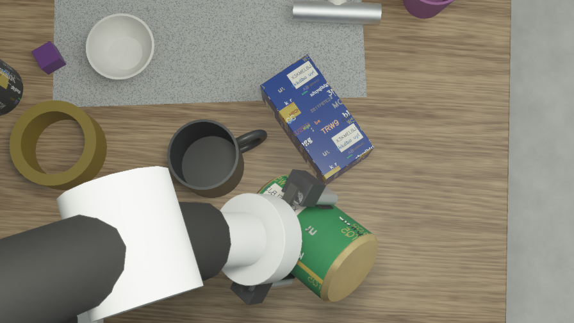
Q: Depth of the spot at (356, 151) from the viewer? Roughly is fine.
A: 79 cm
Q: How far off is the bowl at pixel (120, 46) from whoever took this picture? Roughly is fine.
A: 88 cm
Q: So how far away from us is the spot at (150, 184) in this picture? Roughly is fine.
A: 44 cm
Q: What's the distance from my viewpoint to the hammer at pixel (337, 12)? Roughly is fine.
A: 86 cm
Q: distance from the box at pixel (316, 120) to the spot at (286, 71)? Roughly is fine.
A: 7 cm
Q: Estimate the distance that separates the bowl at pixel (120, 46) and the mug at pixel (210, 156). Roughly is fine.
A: 18 cm
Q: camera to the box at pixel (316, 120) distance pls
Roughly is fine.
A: 79 cm
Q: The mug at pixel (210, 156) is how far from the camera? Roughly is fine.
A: 86 cm
